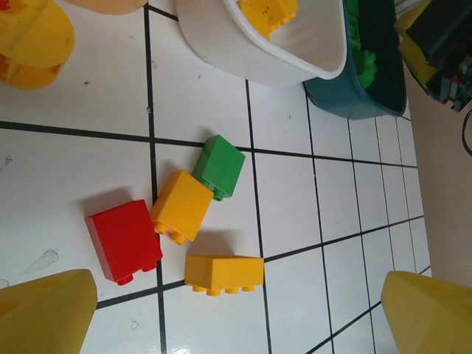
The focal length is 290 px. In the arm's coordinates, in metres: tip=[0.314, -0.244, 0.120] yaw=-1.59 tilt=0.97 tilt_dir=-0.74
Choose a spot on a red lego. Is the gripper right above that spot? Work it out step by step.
Red lego: pixel (125, 240)
Going straight down, the gripper lands at: (118, 265)
Offset right in the picture ≈ 0.003 m
Offset up in the picture ≈ 0.015 m
Picture right, in the arm's axes = (cos(yaw), sin(yaw)) = (cos(-1.59), sin(-1.59)) = (-0.019, -1.000)
Picture up, in the arm's axes = (-sin(yaw), cos(yaw)) = (1.000, -0.019)
Move = offset right × picture right + offset up × picture up = 0.003 × (-0.019, -1.000) + 0.015 × (1.000, -0.019) = (0.015, -0.003) m
Target = tip + move = (0.314, -0.244) + (0.015, -0.003) = (0.329, -0.247) m
Distance to move = √(0.015² + (-0.003)²) = 0.015 m
Lined up (within 0.02 m)? 0.015 < 0.02, so yes
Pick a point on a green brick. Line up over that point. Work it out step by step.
Green brick: pixel (218, 166)
Going straight down, the gripper lands at: (118, 265)
Offset right in the picture ≈ 0.068 m
Offset up in the picture ≈ 0.069 m
Picture right, in the arm's axes = (cos(yaw), sin(yaw)) = (cos(-1.59), sin(-1.59)) = (-0.019, -1.000)
Picture up, in the arm's axes = (-sin(yaw), cos(yaw)) = (1.000, -0.019)
Move = offset right × picture right + offset up × picture up = 0.068 × (-0.019, -1.000) + 0.069 × (1.000, -0.019) = (0.068, -0.069) m
Target = tip + move = (0.314, -0.244) + (0.068, -0.069) = (0.382, -0.313) m
Distance to move = √(0.068² + (-0.069)²) = 0.097 m
Already lined up (within 0.02 m)? 0.097 ≥ 0.02, so no
